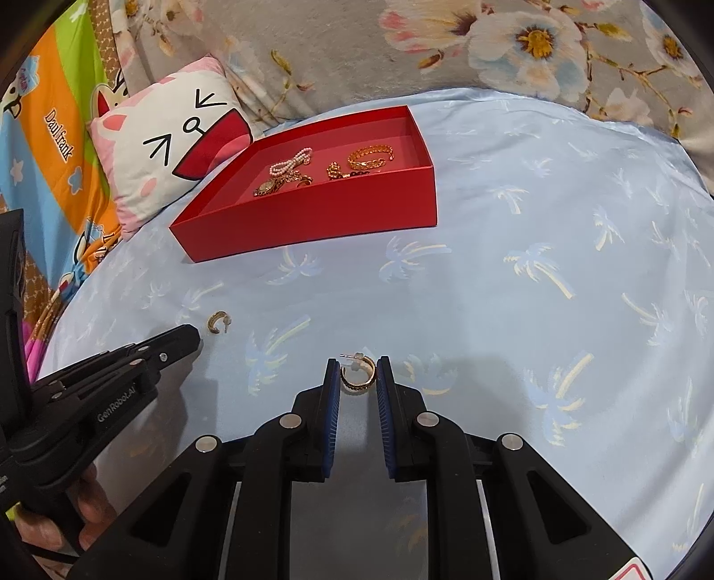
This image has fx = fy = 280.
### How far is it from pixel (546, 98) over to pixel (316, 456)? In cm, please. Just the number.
58.2

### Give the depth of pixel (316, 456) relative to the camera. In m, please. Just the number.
0.066

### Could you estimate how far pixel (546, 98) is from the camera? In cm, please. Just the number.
30.5

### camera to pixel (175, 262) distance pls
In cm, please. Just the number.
26.4

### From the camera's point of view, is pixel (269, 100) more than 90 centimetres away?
No.

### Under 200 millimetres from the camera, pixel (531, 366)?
Yes.

